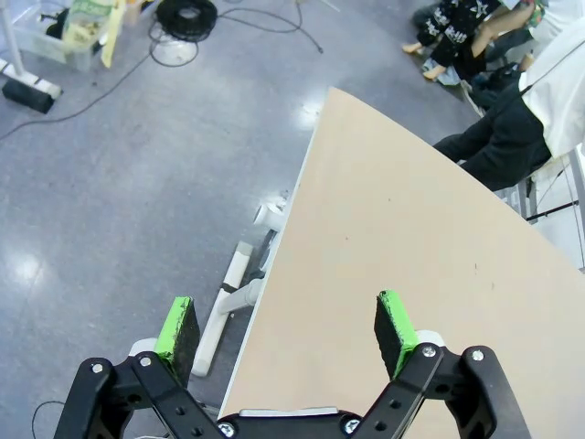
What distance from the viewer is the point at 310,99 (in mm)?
1664

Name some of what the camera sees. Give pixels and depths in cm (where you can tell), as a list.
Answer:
- beige table [411,247]: 42.4 cm
- cable coil [185,14]

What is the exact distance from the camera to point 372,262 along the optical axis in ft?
1.29

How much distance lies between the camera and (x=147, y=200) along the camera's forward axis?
3.930 ft

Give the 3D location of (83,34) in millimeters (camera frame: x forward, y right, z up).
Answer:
(1067, -908, 826)

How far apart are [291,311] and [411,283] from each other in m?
0.17

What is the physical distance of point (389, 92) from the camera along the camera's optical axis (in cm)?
194.2

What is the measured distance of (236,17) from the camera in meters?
1.67

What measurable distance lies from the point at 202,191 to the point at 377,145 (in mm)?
965

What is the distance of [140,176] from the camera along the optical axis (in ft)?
3.98

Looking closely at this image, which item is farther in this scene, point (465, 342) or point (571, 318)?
point (571, 318)

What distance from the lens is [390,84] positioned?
1975mm

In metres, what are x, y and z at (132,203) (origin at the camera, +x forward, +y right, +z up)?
(1.170, -0.614, 0.080)

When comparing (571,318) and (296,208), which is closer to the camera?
(296,208)

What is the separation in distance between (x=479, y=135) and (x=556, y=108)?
0.40m

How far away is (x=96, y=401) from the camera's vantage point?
0.07 m

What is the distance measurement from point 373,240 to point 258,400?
0.758 feet

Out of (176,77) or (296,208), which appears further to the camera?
(176,77)
